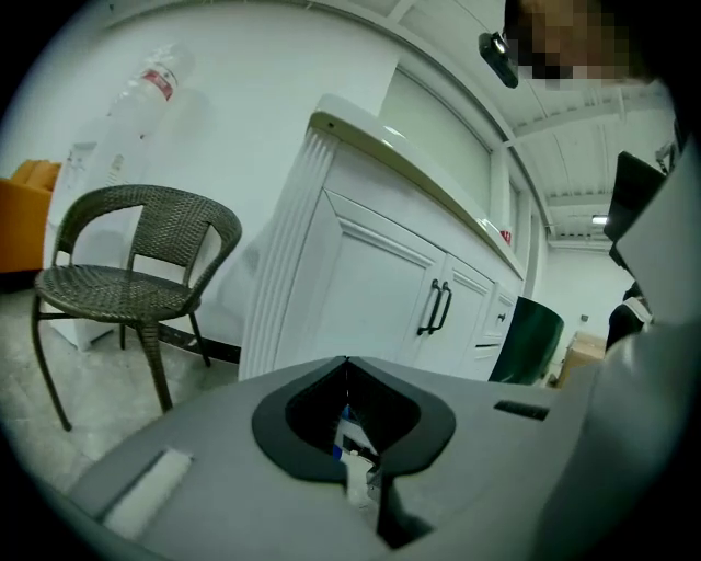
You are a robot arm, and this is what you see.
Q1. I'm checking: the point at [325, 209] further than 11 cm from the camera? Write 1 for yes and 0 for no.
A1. 1

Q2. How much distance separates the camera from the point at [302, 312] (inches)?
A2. 9.5 in

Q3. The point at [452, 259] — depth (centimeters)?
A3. 35.3 cm

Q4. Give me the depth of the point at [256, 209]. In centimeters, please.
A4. 61.7 cm

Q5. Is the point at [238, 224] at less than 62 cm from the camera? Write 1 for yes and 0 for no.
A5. 1

